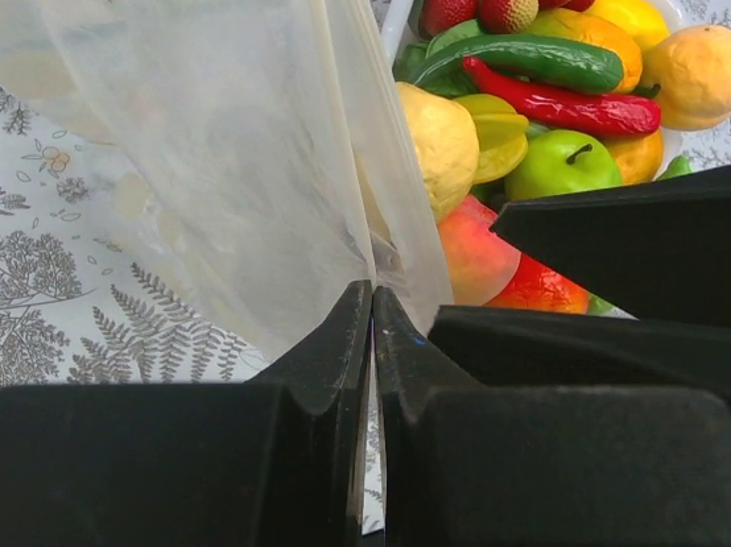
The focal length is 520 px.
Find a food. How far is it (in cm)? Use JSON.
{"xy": [705, 69], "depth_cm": 35.7}
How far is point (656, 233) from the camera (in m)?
0.13
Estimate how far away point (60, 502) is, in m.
0.03
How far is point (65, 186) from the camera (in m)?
0.35
